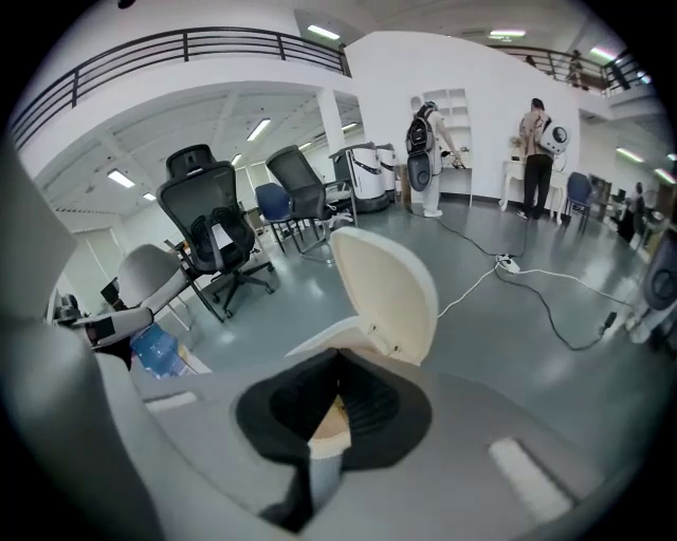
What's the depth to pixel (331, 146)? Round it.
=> 9 ft
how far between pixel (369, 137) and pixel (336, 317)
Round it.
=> 12 ft
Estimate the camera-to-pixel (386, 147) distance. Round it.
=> 8 ft
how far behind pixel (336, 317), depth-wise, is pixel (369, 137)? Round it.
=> 6 ft
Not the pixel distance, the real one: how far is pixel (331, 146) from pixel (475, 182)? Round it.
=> 9 ft
